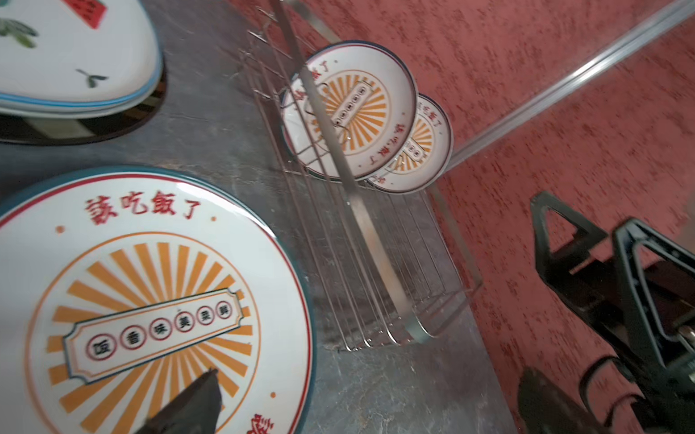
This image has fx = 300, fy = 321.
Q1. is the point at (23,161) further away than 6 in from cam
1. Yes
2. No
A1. 1. Yes

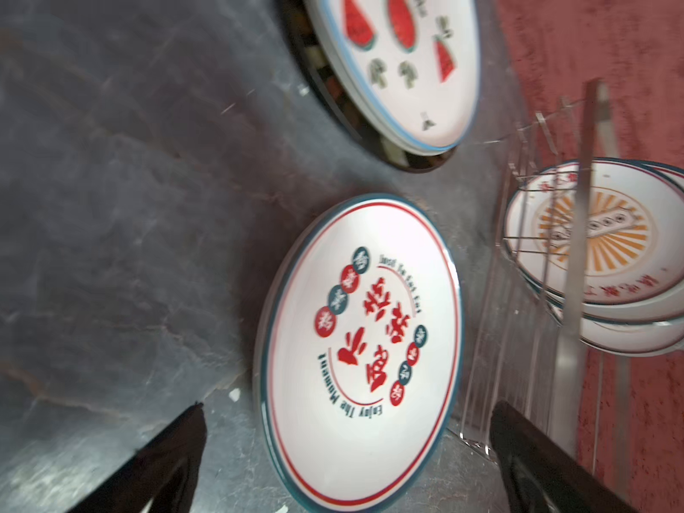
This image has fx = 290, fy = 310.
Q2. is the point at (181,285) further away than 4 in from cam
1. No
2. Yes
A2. 2. Yes

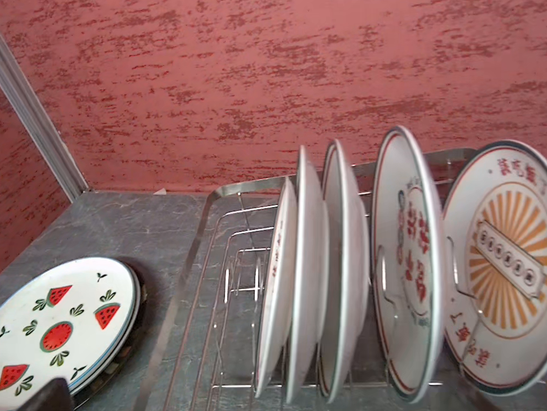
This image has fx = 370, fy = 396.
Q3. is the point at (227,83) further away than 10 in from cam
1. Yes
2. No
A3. 1. Yes

